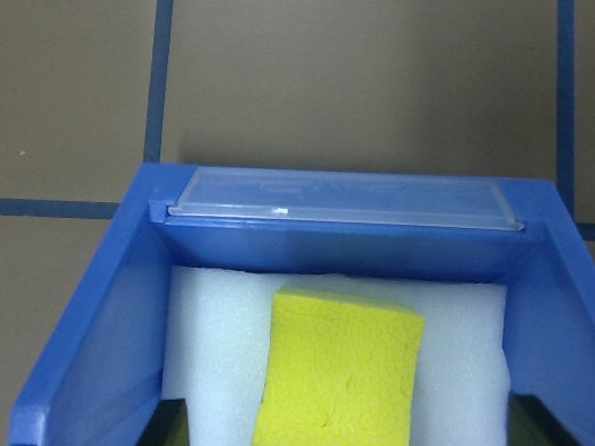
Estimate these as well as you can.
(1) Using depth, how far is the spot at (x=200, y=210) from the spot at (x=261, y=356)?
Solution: Approx. 0.080m
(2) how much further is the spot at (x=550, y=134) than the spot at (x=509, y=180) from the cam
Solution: Approx. 0.047m
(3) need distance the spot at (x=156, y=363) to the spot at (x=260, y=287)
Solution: Approx. 0.061m
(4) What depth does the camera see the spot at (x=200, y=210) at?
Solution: Approx. 0.233m
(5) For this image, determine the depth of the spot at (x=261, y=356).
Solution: Approx. 0.258m
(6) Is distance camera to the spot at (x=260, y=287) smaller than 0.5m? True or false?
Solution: True
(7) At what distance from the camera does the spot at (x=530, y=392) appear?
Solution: Approx. 0.233m
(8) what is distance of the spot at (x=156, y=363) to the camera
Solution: Approx. 0.252m
